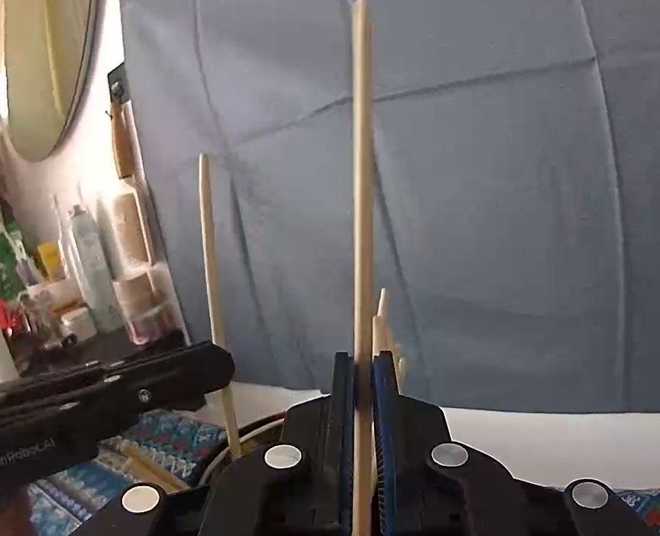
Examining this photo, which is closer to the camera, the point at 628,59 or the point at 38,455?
the point at 38,455

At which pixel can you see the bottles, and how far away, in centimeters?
(86,270), 71.3 centimeters

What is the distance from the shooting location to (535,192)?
1.081ft

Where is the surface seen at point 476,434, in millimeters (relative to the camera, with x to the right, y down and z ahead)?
(143, 166, 418)

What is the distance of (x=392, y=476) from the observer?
0.076 m

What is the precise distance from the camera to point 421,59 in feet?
1.147

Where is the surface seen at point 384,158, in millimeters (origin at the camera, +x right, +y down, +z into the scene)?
(47, -97, 396)

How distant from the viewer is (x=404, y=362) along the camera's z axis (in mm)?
454

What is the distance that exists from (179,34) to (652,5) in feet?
1.690

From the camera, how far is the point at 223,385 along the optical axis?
0.594 ft

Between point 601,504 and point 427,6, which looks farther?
point 427,6

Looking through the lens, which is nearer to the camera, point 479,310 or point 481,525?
point 481,525

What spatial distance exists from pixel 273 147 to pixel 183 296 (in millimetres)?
288

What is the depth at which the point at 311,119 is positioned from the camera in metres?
0.429

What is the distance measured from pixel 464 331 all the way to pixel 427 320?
0.037m

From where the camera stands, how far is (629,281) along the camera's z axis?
0.304m

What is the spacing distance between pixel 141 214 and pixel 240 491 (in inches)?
24.21

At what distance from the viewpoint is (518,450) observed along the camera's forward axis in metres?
0.389
